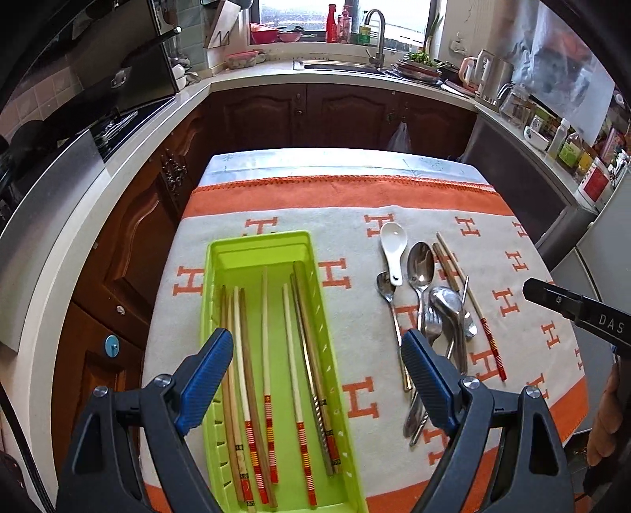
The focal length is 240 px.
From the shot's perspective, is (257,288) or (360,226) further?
(360,226)

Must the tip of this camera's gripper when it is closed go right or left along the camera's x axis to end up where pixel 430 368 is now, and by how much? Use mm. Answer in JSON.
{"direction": "right", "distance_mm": 45}

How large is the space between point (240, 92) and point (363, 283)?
817mm

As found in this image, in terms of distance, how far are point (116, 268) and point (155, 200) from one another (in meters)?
0.20

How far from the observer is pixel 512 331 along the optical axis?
0.25 m

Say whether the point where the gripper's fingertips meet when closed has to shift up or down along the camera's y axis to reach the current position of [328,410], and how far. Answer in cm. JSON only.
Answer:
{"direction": "down", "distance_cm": 9.6}

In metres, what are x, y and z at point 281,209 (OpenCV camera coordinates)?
(-0.049, -0.087, 0.354)

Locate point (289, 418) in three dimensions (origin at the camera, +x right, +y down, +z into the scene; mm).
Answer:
(-23, 142, 195)

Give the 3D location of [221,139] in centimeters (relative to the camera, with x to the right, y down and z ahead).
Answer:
(-37.1, -51.1, 81.8)

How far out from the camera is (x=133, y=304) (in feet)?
1.18

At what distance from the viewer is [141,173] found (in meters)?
0.36

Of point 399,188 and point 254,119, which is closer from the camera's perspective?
point 399,188

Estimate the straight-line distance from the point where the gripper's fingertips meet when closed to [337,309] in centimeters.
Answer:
13.9

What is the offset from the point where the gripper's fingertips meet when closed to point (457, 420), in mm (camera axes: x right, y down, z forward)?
(44, 12, -77)

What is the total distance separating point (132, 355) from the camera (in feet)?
1.07

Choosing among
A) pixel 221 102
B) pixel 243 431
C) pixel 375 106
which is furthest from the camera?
pixel 375 106

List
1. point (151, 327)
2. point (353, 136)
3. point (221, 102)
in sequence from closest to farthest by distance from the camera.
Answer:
point (151, 327), point (221, 102), point (353, 136)

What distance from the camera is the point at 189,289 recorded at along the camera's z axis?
27.0cm

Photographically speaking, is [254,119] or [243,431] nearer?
[243,431]

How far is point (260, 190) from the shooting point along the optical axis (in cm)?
38.0

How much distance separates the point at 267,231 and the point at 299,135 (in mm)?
693

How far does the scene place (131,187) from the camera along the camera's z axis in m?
0.34

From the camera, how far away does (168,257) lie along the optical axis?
0.30m

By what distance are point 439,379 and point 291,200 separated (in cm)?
33.8

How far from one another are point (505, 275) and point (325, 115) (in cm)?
80.4

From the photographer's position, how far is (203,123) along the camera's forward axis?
25.80 inches

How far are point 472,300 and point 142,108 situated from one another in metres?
0.95
